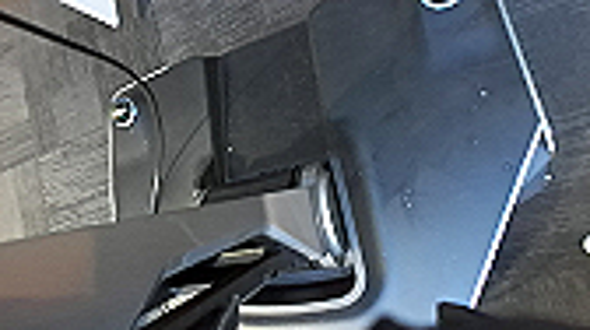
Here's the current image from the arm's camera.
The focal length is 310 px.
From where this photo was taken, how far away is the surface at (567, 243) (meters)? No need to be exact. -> 0.52 meters
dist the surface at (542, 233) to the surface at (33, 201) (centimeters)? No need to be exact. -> 139 centimeters
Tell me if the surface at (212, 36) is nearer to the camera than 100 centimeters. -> Yes
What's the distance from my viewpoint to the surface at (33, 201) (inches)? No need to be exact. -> 40 inches
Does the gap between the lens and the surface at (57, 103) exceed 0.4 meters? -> Yes
